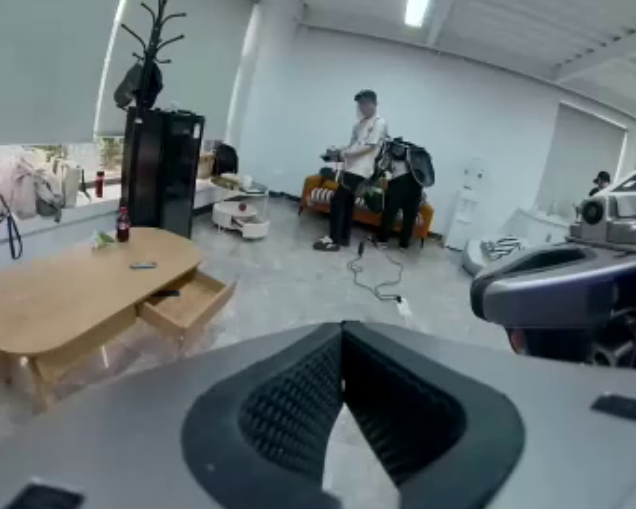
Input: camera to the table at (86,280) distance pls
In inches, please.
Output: 36 in
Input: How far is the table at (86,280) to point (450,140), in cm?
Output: 394 cm
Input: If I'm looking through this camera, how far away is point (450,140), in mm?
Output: 3340 mm
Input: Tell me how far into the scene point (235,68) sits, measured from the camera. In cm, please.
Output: 272 cm
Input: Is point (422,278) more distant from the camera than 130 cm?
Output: yes
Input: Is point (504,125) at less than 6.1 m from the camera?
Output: yes
